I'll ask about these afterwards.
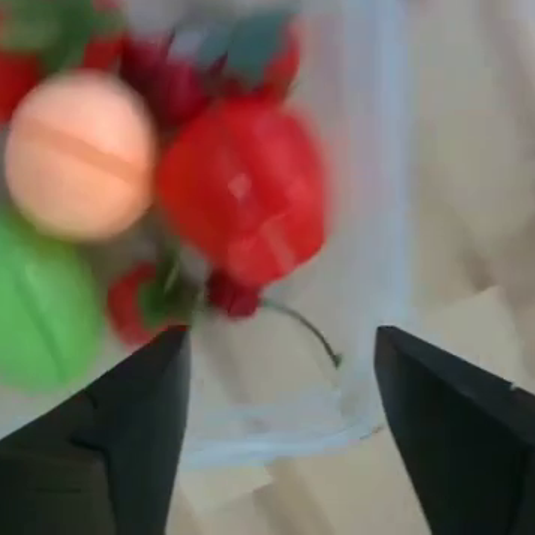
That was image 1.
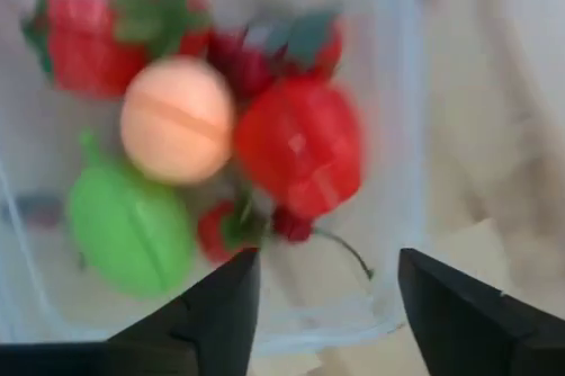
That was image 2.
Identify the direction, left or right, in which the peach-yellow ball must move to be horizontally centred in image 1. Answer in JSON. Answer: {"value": "right"}
